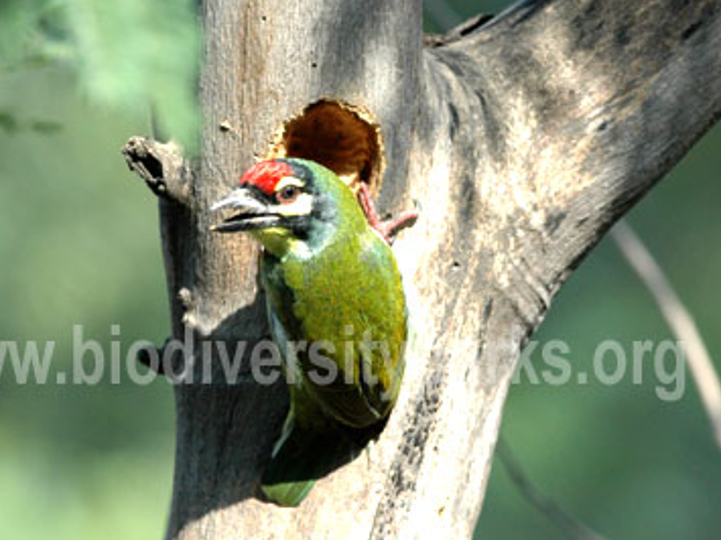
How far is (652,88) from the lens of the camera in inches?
208

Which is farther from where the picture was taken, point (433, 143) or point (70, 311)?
point (70, 311)

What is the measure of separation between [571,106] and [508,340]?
1.70 feet

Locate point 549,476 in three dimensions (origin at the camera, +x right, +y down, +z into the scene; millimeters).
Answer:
(1404, 1532, 18418)

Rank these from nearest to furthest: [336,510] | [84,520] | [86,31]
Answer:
1. [86,31]
2. [336,510]
3. [84,520]

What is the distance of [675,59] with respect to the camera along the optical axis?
208 inches

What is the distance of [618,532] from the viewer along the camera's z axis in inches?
712

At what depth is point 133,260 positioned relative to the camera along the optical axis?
21565mm

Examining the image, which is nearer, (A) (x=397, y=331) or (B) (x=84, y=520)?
(A) (x=397, y=331)

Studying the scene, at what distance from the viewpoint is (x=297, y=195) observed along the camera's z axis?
5026mm

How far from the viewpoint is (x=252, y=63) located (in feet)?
15.6

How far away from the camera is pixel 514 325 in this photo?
525 centimetres

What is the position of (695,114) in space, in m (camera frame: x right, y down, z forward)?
(0.72, -0.34, 5.36)

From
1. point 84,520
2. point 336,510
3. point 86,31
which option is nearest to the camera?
point 86,31

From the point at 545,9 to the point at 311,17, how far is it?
0.78m

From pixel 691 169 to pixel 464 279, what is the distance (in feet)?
46.6

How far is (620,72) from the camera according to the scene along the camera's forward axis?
5.29 m

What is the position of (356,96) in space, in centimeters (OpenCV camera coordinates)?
(-1, -34, 490)

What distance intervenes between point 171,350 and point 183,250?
217 millimetres

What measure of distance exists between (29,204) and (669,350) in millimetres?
7097

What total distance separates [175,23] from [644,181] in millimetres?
2956

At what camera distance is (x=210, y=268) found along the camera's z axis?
4986 millimetres

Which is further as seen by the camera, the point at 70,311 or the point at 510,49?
the point at 70,311
